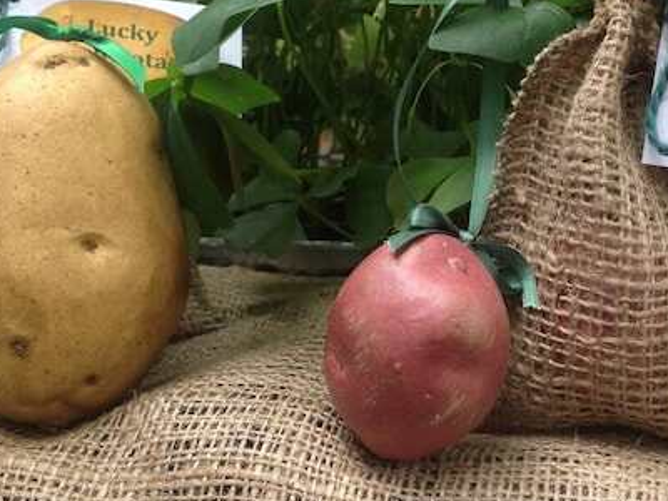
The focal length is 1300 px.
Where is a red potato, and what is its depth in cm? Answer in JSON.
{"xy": [416, 348], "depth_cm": 31.8}
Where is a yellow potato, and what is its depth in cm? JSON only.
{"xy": [52, 239], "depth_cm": 35.4}
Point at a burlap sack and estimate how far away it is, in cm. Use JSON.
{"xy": [638, 227], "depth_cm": 34.4}
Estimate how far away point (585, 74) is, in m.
0.361
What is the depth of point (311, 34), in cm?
47.7
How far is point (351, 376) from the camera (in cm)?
32.6
